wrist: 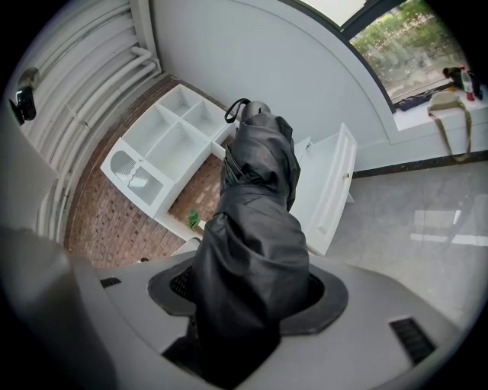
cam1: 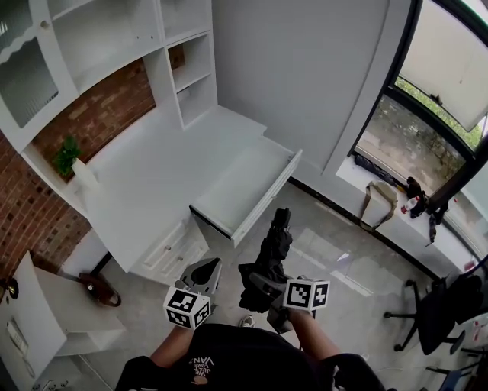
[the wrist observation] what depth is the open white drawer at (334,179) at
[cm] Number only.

35.2

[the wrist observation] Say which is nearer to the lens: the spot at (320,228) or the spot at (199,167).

spot at (320,228)

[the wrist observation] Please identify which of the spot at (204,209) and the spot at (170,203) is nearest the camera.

spot at (170,203)

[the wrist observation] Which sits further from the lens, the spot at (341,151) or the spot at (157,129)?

spot at (157,129)

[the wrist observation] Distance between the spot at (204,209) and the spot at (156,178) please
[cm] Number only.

53.6

